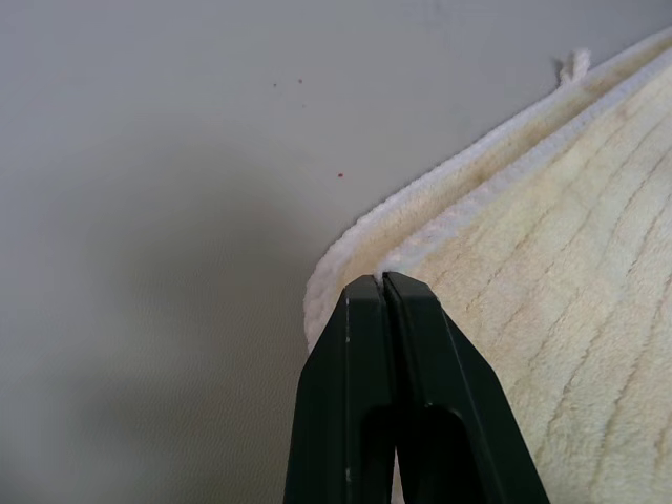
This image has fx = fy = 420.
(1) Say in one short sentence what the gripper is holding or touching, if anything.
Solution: The gripper's closed tips appear to be at the white edge of a folded cream cloth.
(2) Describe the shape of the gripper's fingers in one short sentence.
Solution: They are angular and taper to a narrow tip.
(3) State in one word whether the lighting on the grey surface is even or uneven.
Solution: Uneven
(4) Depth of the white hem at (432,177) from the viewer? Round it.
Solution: About 7 inches
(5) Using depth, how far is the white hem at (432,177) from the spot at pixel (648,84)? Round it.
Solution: About 7 inches
